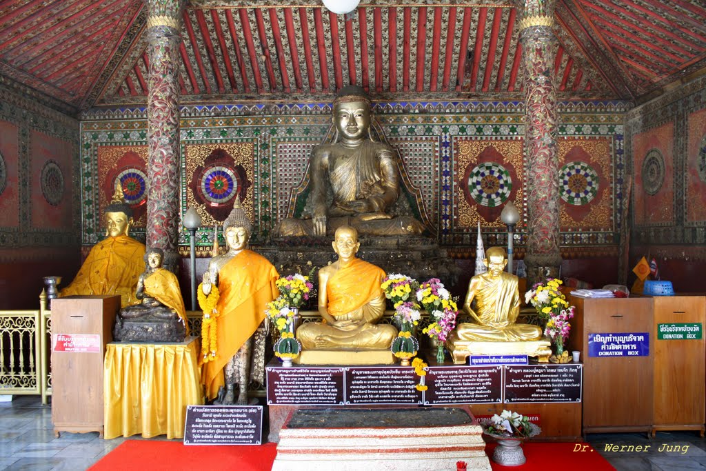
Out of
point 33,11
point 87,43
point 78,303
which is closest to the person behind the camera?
point 78,303

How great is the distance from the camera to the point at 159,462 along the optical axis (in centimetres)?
444

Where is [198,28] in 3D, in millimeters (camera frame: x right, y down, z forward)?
(-2546, -3417, 8867)

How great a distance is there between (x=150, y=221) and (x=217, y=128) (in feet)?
11.7

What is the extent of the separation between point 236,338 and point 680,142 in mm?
7128

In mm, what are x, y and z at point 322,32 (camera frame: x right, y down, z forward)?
(-518, -3425, 9070)

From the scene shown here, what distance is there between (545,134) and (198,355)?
16.6ft

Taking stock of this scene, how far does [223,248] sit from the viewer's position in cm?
982

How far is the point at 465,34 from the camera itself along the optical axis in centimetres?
914

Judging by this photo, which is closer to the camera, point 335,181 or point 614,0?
point 614,0

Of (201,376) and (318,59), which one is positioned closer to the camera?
(201,376)

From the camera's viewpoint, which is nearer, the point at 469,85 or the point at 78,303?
the point at 78,303

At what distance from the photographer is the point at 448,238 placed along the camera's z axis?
9758 millimetres

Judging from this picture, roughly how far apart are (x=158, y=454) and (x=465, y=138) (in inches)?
291

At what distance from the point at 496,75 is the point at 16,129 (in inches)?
311

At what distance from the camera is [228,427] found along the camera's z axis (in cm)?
479

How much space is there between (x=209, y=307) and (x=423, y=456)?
2.46m

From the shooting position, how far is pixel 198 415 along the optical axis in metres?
4.81

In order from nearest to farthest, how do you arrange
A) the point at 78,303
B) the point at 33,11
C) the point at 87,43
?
the point at 78,303, the point at 33,11, the point at 87,43

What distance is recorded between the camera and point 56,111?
364 inches

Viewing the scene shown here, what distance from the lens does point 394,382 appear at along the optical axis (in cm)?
501

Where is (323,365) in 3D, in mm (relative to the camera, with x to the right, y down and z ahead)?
(-283, 1223, 5062)

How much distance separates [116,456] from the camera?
14.8ft
